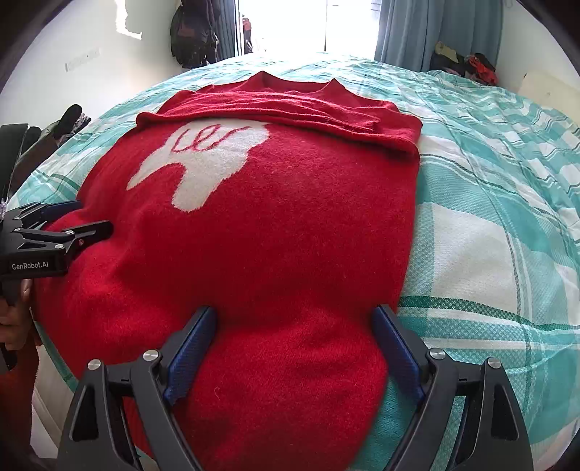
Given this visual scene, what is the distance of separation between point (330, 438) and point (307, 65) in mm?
774

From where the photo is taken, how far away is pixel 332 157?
153 millimetres

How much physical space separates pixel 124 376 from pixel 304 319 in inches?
3.19

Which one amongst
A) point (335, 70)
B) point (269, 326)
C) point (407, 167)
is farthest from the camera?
point (335, 70)

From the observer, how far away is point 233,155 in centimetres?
14.5

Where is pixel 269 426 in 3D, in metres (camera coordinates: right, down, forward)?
(-0.009, 0.067, 0.065)

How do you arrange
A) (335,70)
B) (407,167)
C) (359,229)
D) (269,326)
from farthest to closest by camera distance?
(335,70) → (407,167) → (359,229) → (269,326)

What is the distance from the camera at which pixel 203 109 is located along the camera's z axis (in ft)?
0.688

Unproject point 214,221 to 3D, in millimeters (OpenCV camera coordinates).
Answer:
(-43, -16, 117)

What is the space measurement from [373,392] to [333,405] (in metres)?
0.017

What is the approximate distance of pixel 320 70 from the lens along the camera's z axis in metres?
0.449

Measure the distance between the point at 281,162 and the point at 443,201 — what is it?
0.405 feet

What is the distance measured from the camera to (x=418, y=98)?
1.266 feet

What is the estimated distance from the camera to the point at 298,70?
432 millimetres

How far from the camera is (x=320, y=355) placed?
85mm

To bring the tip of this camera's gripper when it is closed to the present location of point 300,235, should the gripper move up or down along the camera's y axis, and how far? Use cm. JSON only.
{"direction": "up", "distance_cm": 4.4}

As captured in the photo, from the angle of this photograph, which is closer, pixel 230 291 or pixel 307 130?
pixel 230 291

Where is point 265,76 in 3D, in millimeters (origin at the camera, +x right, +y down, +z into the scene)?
(-49, -311, 310)

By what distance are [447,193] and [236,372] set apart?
0.188 metres

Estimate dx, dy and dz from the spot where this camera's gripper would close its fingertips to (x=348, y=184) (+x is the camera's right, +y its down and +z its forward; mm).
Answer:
(35, -79, 7)

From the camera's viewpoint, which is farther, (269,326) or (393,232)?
(393,232)

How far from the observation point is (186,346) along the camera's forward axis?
74mm

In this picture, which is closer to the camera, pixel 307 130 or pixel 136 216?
pixel 136 216

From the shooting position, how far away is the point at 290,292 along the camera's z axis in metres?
0.103

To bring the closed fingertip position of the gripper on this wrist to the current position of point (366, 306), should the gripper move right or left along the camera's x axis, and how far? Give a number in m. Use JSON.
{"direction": "right", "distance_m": 0.035}

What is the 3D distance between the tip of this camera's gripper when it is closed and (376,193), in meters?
0.091

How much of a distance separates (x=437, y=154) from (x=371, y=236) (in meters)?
0.172
